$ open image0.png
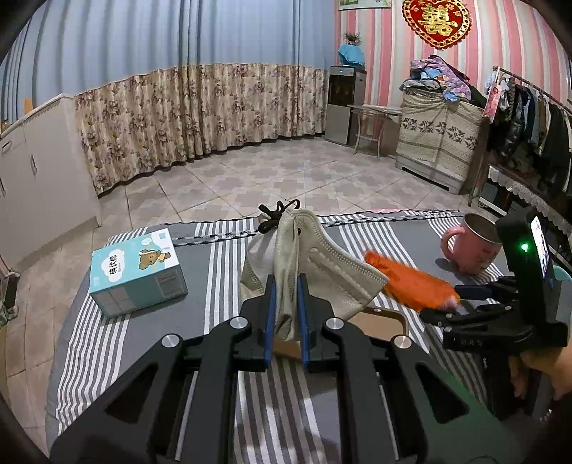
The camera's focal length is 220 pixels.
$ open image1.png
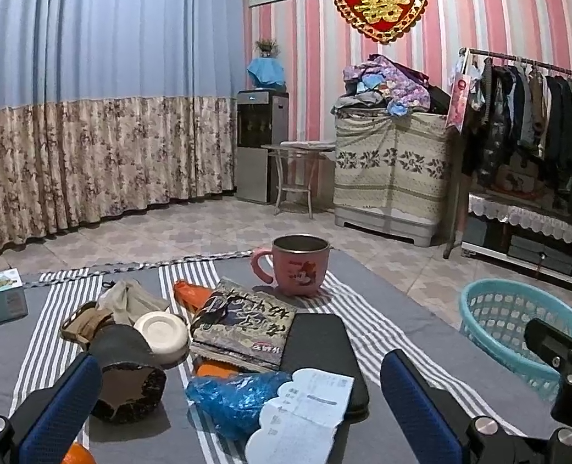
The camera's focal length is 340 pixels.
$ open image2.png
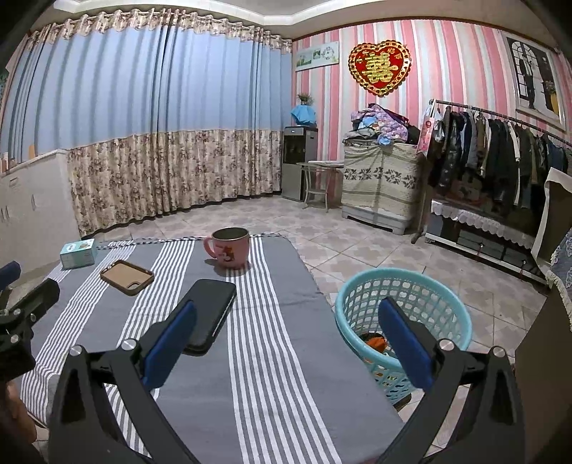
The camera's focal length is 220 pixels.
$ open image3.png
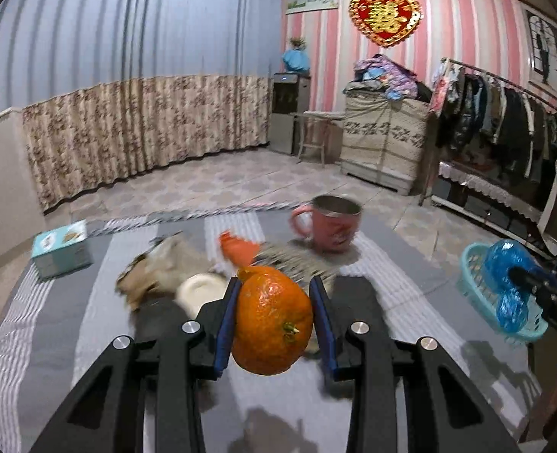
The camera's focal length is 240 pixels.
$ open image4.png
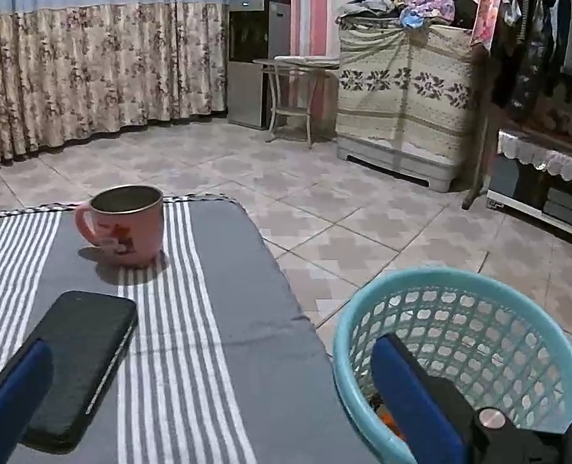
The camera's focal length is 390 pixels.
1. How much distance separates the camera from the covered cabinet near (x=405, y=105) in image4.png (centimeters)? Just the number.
192.8
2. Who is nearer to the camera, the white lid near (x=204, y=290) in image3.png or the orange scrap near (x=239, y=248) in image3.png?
white lid
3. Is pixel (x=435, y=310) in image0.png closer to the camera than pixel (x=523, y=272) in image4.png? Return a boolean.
true
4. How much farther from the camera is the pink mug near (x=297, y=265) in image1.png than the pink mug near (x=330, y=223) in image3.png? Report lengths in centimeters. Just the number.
11.6
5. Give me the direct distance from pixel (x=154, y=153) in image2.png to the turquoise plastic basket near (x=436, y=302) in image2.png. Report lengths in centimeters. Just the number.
253.8
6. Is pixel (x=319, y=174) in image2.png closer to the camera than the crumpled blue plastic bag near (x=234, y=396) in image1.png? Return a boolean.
false
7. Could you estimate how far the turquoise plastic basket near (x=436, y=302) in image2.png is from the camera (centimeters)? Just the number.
35.4
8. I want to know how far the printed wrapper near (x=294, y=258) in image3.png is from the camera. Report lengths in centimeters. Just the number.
27.7
